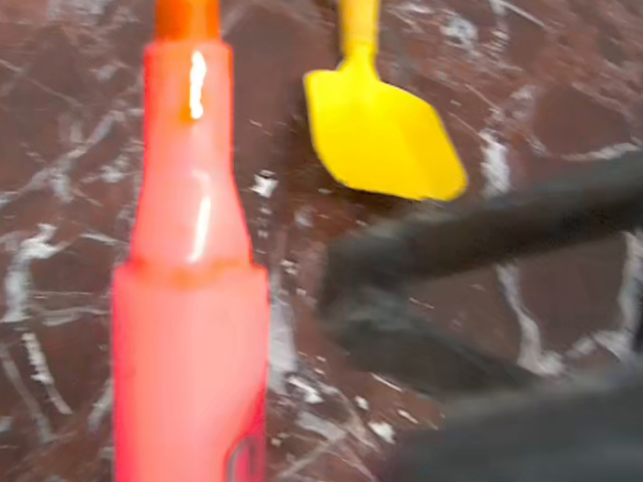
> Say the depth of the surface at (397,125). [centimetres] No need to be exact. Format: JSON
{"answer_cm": 32}
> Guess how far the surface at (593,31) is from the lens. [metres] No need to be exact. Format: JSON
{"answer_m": 0.46}
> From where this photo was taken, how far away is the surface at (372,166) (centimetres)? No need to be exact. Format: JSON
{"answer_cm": 29}
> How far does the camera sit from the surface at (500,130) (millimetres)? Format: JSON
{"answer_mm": 366}
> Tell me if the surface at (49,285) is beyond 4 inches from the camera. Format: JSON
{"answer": true}
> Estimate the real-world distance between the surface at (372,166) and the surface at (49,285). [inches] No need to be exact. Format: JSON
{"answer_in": 6}
